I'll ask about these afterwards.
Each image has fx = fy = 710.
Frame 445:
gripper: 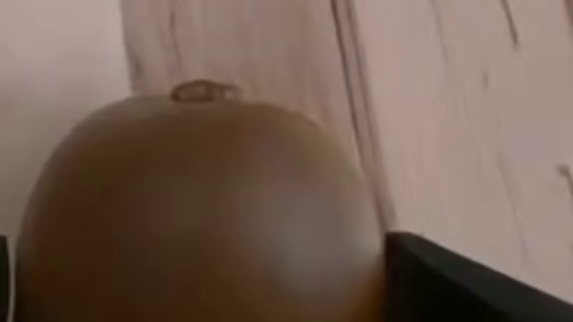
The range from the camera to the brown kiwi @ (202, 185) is 8.7 centimeters.
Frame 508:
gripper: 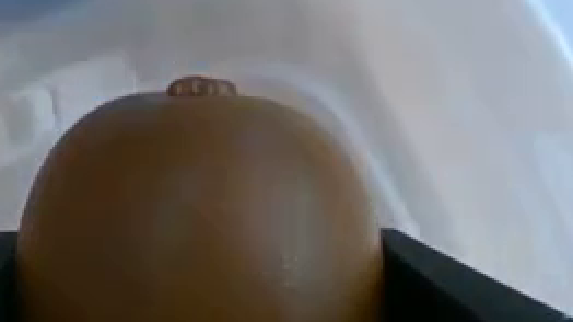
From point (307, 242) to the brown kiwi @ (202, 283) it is 1.4 centimeters.
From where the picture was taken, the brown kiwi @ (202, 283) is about 8.1 centimeters away.
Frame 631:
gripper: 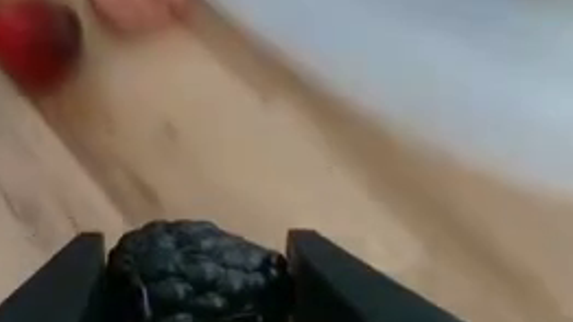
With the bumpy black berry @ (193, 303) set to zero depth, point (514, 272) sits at 5.7 centimeters.
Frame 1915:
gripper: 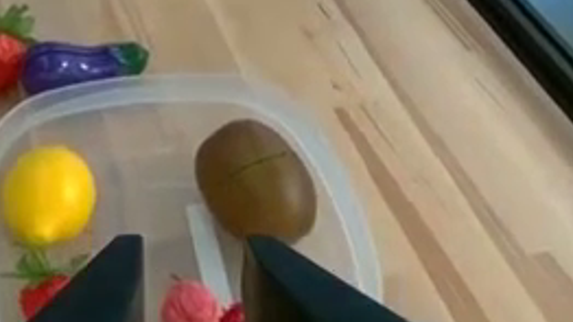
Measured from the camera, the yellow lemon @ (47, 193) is 31.4 centimeters away.
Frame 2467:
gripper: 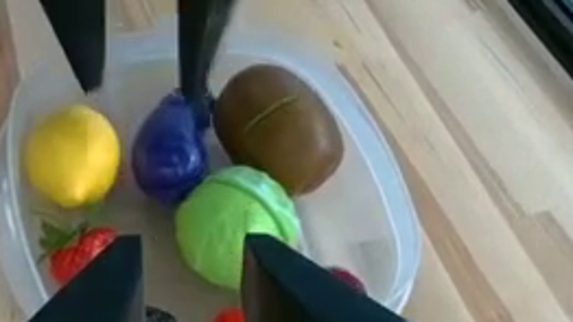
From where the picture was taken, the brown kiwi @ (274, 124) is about 32.4 centimeters away.
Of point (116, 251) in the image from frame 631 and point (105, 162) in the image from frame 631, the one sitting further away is point (105, 162) in the image from frame 631.
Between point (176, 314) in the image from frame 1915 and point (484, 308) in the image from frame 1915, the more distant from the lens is point (484, 308) in the image from frame 1915.
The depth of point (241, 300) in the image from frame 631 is 9.3 centimeters.
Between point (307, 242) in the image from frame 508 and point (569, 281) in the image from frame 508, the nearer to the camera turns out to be point (307, 242) in the image from frame 508.
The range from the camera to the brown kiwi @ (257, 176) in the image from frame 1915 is 33.3 centimeters.
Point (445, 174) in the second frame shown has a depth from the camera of 16.3 centimeters.
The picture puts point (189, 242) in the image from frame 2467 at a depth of 30.1 centimeters.
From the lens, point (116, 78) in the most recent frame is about 38.7 centimeters away.
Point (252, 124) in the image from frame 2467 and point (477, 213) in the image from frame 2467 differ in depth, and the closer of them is point (252, 124) in the image from frame 2467.
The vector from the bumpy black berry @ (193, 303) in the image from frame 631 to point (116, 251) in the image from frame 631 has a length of 1.4 centimeters.
